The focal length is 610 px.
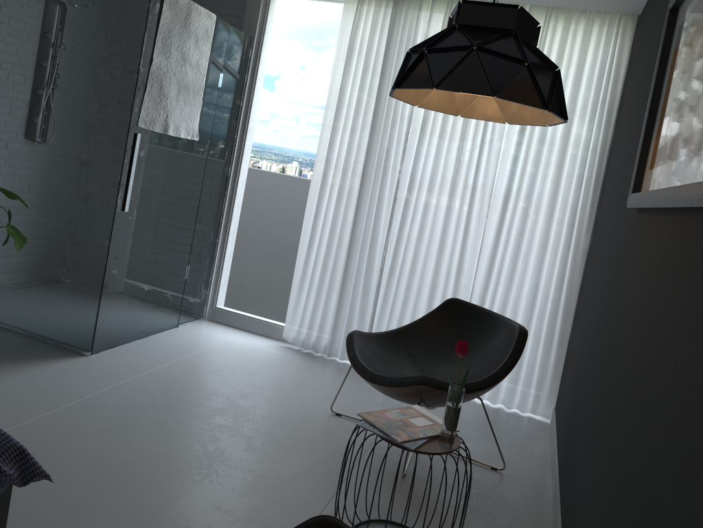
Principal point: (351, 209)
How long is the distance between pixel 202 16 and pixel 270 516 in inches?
112

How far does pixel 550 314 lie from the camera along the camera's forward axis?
147 inches

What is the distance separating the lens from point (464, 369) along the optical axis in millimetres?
3156

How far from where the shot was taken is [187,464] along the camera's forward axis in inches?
96.4

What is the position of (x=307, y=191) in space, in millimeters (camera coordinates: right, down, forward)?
(-318, -131, 4349)

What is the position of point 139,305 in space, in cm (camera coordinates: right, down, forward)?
(-131, 59, 373)

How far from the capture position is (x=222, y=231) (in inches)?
177

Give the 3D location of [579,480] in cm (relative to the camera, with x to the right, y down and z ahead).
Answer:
(80, 95, 212)

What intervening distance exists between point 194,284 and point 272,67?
166 centimetres

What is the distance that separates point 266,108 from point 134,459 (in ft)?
8.80

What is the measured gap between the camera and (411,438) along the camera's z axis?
2019 millimetres

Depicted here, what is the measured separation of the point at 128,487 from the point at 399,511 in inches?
40.7

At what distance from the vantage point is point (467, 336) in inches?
130

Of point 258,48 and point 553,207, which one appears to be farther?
point 258,48

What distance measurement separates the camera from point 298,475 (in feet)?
8.29

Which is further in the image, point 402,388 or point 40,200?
point 40,200

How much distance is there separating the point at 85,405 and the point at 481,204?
2.49 m

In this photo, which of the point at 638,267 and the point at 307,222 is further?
the point at 307,222

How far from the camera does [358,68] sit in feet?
13.5

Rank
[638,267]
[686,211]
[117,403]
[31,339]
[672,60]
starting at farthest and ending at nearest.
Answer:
[31,339]
[117,403]
[672,60]
[638,267]
[686,211]

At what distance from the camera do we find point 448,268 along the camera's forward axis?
3.90m

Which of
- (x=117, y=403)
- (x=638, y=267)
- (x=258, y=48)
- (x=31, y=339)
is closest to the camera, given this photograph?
(x=638, y=267)

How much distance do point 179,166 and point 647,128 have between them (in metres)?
2.75
